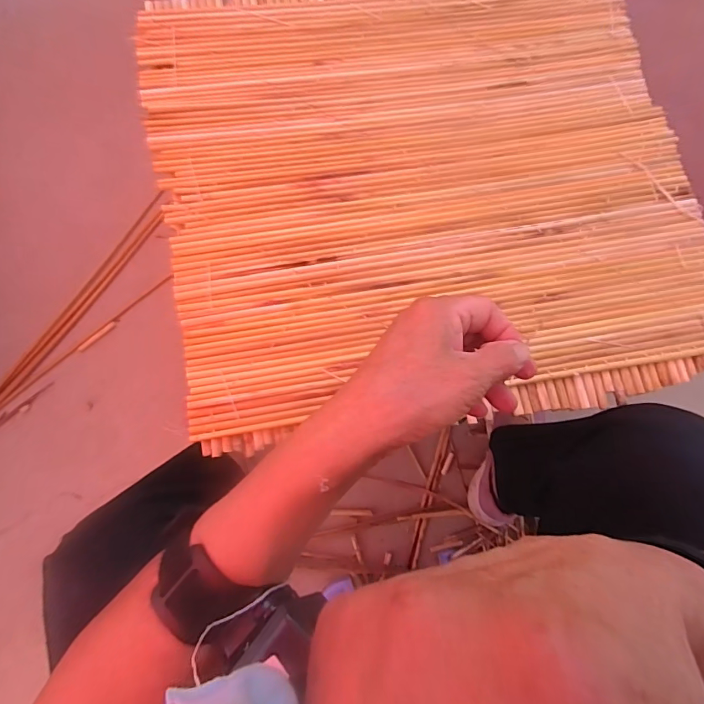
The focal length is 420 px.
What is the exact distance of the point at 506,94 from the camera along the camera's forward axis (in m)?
0.423

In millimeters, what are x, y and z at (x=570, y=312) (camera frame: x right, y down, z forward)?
(204, -37, 393)

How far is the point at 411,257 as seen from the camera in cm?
39.7

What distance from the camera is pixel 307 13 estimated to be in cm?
42.1

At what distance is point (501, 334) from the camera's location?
0.263 metres

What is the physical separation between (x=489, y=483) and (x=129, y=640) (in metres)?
0.595

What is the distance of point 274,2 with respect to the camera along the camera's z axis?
427 millimetres

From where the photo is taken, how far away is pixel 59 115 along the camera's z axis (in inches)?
33.65

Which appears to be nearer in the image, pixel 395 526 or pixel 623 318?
pixel 623 318

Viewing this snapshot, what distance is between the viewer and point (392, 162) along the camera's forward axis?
40.9 cm

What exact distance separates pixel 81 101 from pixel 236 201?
29.32 inches

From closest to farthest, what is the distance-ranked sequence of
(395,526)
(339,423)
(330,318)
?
(339,423) → (330,318) → (395,526)

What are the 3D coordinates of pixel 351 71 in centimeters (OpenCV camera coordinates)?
(0.0, -28.5, 42.0)

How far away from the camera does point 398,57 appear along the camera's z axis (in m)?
0.425

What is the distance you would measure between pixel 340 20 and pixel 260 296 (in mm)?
299

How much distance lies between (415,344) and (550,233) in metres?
0.267

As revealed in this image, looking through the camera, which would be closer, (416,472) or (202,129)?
(202,129)

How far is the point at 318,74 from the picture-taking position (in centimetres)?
41.7

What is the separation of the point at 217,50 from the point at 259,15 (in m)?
0.057

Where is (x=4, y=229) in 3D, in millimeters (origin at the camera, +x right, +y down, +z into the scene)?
(-699, -247, 840)

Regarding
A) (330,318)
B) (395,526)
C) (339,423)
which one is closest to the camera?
(339,423)

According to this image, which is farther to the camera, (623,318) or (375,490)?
(375,490)

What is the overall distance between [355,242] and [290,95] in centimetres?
16.3
